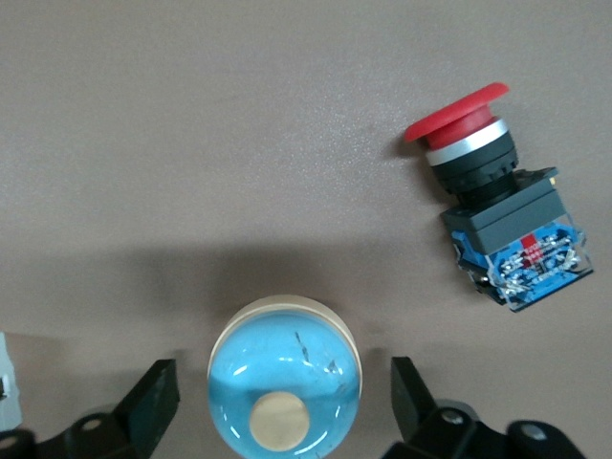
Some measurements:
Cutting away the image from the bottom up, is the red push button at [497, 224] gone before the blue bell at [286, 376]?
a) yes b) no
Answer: b
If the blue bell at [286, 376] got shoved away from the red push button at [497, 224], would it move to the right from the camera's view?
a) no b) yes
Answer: a
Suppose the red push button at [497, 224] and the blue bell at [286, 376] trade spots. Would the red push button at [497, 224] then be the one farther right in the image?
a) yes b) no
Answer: b
